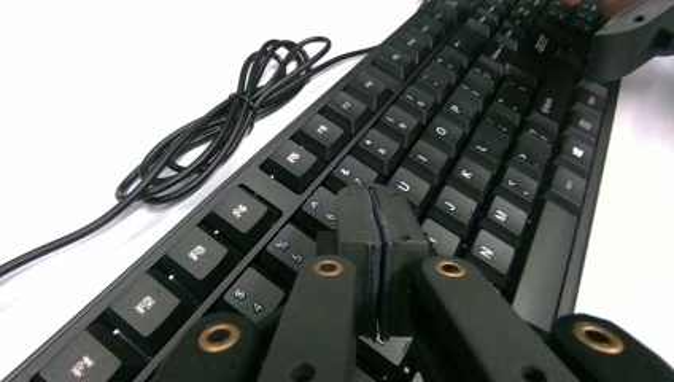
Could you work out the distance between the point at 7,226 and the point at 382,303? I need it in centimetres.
approx 13.6 cm
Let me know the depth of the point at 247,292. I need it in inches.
4.0 in or so.
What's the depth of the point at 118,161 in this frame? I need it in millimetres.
I'd say 144 mm.
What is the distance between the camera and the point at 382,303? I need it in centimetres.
7.7 cm.
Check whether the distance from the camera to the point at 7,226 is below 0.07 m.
no
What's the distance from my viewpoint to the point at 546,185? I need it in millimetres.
It's 153 mm away.
